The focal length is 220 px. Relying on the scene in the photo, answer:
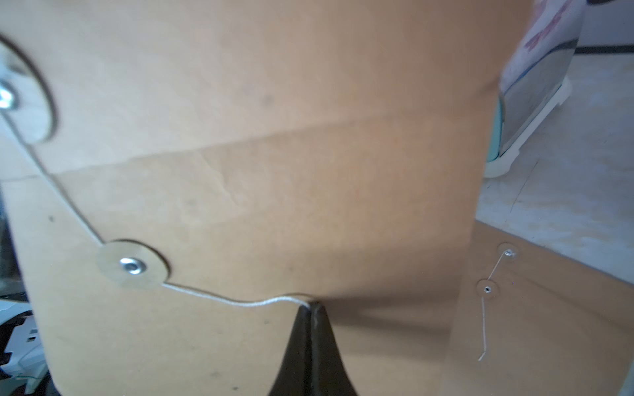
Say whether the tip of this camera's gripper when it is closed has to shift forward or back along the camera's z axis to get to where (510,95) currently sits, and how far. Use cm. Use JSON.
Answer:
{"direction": "forward", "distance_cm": 15.9}

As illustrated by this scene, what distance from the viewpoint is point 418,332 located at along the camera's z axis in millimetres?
95

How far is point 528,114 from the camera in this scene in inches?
11.88

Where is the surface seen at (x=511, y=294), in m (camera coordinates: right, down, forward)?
(0.265, 0.127, 0.290)

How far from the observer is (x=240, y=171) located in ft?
0.211

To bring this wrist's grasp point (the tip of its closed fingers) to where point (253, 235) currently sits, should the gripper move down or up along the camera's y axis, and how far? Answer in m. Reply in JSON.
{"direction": "up", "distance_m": 0.036}

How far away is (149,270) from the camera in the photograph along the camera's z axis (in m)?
0.085

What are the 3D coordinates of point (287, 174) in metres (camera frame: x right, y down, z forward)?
(-0.006, -0.005, 0.065)

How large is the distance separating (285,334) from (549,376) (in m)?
0.345

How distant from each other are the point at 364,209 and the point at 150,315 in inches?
4.05

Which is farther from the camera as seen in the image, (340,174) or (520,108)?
(520,108)

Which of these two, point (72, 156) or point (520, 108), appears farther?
point (520, 108)

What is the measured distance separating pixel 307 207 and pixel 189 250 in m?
0.046

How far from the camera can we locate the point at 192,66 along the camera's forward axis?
0.167 feet

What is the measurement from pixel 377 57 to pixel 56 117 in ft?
0.270

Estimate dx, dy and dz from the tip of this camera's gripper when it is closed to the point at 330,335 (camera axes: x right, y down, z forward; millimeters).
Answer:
(6, -5, -21)

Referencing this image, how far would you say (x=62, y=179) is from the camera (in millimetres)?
67

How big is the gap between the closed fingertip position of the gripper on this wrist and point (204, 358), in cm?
6.0

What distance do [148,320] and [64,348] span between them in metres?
0.057

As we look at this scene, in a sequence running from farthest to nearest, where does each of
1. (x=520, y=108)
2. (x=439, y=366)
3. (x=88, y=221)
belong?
1. (x=520, y=108)
2. (x=439, y=366)
3. (x=88, y=221)

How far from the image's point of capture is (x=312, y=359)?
0.067 metres

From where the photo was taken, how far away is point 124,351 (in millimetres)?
112

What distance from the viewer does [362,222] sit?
74 millimetres

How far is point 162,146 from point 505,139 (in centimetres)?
39.1

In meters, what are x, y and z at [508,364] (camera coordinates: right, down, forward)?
(0.241, 0.196, 0.268)

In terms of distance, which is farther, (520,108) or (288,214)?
(520,108)

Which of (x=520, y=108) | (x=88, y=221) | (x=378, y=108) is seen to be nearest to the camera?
(x=378, y=108)
